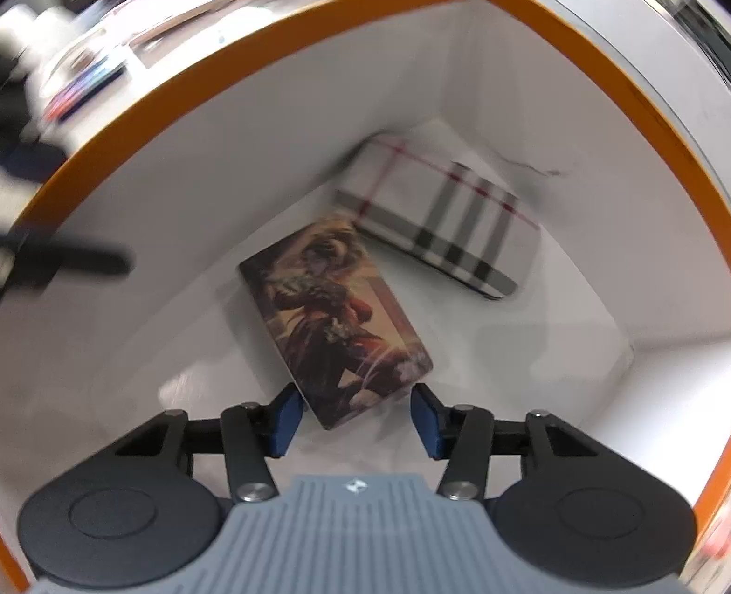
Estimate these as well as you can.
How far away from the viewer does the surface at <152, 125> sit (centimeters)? 7.8 cm
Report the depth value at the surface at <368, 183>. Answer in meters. 0.161 m
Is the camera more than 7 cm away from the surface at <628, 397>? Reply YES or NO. YES
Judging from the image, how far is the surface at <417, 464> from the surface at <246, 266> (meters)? 0.120 m
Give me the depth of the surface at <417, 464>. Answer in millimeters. 154 mm
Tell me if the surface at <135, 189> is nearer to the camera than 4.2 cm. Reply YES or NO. NO
